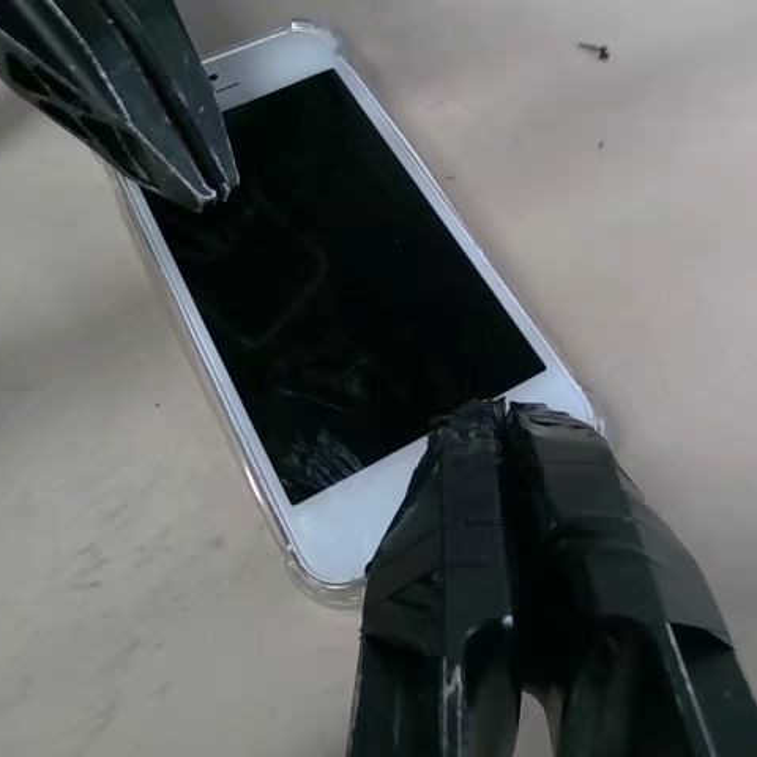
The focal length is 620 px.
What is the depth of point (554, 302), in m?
0.125
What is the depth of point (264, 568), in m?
0.108
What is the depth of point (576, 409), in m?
0.113
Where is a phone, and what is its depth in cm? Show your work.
Location: (343, 311)
Endpoints: (204, 382), (452, 209)
Size in pixels = sqrt((452 - 204)**2 + (382 - 209)**2) = 302 px
Real size ~ 6.0 cm
Depth = focal length * real size / size in pixels = 620 * 6.0 / 302 = 12.3 cm
